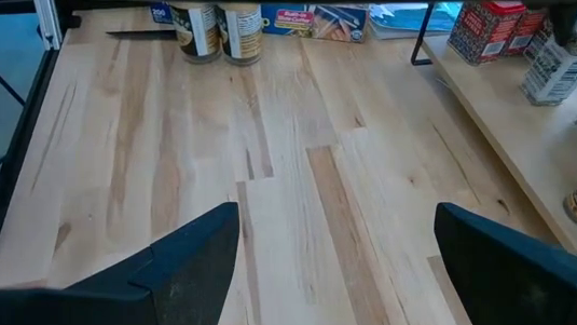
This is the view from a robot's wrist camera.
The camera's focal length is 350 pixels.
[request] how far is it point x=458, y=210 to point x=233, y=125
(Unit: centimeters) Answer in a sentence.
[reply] I get 37.4 cm.
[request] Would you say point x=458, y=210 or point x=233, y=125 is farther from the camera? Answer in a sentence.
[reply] That's point x=233, y=125.
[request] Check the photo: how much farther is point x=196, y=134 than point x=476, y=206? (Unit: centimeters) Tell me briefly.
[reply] Roughly 5.7 cm farther from the camera.
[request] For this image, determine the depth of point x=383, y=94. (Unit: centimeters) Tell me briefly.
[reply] Close to 48.8 cm.
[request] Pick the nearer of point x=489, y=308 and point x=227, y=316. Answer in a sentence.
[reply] The nearer one is point x=489, y=308.
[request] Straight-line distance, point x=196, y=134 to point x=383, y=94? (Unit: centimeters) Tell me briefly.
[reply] Looks like 26.1 cm.
